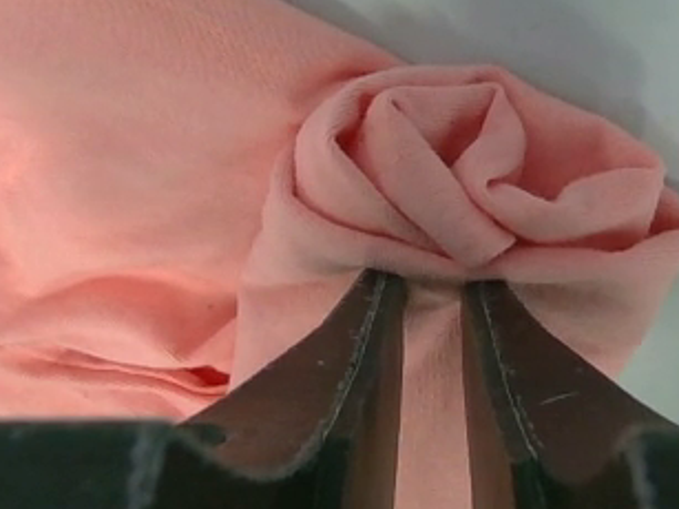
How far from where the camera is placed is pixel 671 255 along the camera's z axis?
131mm

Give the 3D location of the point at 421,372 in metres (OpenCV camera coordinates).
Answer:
(0.015, 0.021, 0.159)

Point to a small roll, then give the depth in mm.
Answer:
[474,162], 131 mm

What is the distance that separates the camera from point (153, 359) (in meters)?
0.192

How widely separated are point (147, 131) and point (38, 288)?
0.052m

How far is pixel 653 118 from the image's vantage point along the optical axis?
129mm

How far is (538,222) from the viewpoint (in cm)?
12.9

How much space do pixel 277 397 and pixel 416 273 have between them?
0.185 ft

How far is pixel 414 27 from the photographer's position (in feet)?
0.448

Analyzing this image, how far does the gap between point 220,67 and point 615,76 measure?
0.067 metres

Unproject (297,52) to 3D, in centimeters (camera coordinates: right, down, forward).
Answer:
(-0.7, -3.4, 14.3)

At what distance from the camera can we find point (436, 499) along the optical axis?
0.174 m

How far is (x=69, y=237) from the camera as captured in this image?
0.589 ft

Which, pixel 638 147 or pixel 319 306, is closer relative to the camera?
pixel 638 147

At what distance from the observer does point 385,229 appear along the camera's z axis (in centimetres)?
14.1

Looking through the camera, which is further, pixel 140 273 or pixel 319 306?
pixel 140 273

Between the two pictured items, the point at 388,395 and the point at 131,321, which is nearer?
the point at 388,395
